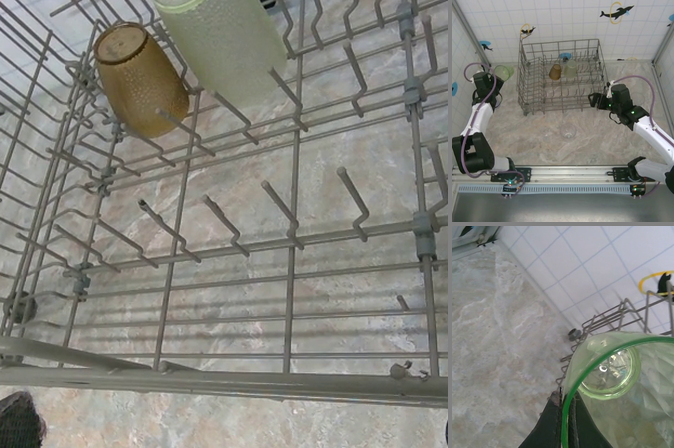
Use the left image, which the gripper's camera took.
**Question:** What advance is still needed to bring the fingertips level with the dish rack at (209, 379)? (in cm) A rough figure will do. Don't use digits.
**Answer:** five centimetres

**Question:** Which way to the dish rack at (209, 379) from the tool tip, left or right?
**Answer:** left

